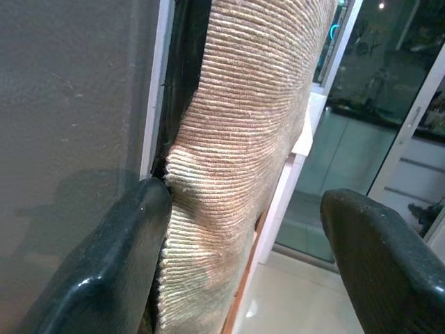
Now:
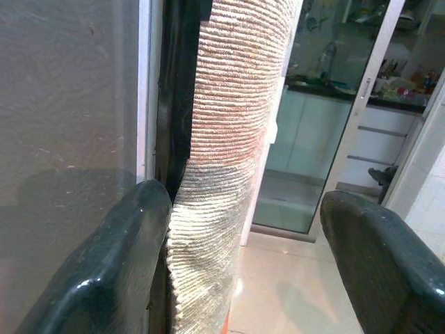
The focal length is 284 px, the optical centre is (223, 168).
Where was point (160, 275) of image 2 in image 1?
hidden
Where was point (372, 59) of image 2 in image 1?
[424, 89]
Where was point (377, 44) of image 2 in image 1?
[431, 74]
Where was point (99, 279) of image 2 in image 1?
on the gripper
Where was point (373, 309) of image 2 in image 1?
on the gripper
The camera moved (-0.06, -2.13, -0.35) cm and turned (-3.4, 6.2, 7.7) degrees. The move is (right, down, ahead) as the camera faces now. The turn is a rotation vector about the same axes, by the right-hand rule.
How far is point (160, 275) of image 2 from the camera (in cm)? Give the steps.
In image 1: hidden, so can't triangulate
Depth by eye ~ 11.6 cm
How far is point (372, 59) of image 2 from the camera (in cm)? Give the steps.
In image 1: (424, 89)
Lens distortion: small
Corrected for the turn = (424, 89) rotated by (3.4, -6.2, -7.7) degrees = (372, 53)
Shift in y = 53 - 59 = -6 px, too small to triangulate
Depth by eye ~ 109.1 cm
